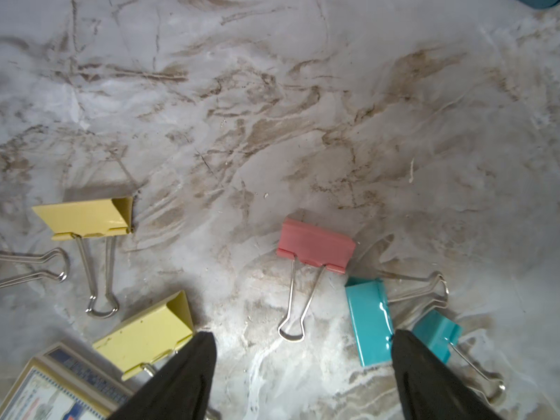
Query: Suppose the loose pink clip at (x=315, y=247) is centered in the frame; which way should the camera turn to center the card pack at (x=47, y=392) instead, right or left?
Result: left
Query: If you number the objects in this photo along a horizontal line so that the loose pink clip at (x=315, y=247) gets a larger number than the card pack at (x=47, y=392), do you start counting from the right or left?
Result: left
